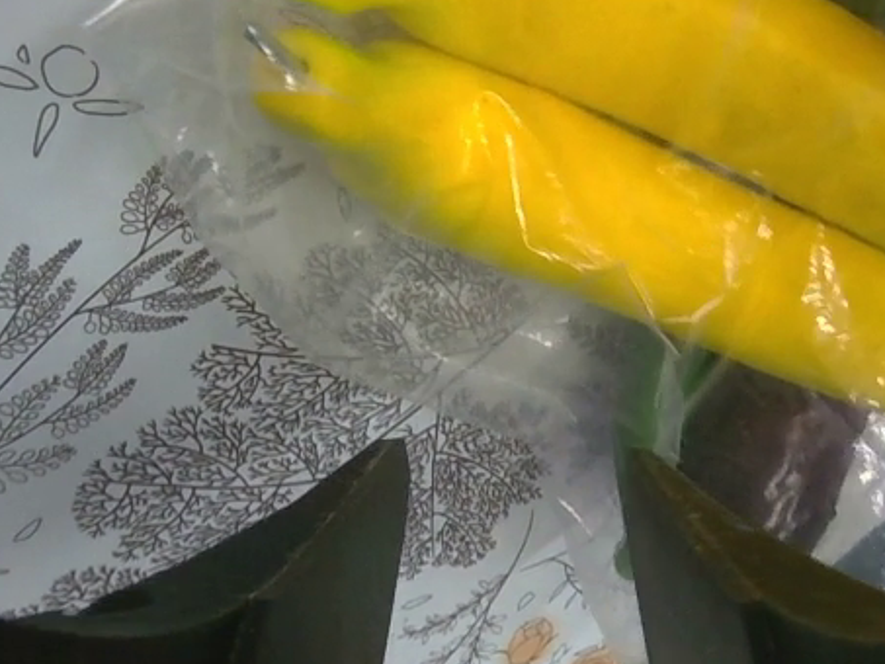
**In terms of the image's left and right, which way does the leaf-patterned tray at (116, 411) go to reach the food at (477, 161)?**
right

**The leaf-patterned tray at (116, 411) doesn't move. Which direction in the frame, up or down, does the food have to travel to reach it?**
down

